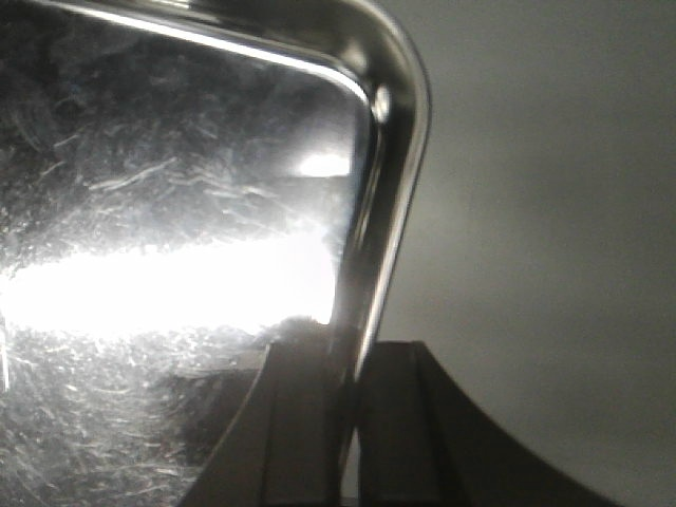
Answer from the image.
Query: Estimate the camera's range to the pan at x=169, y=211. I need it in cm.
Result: Depth: 15.1 cm.
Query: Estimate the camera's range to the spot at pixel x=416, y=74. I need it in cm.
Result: Depth: 13.2 cm.
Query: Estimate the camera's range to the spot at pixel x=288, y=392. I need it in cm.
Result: Depth: 9.6 cm.
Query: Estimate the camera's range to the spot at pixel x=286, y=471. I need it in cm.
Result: Depth: 7.6 cm.
